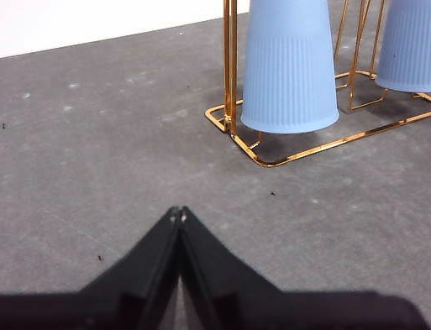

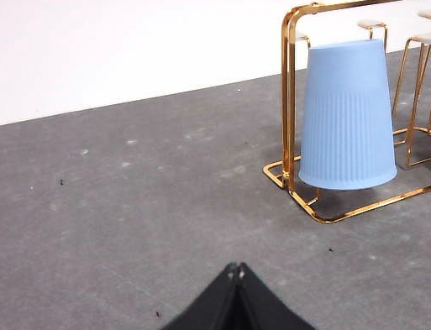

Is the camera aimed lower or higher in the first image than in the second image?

Lower

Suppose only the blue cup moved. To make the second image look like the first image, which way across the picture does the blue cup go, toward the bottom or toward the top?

Toward the top

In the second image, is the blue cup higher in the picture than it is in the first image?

No

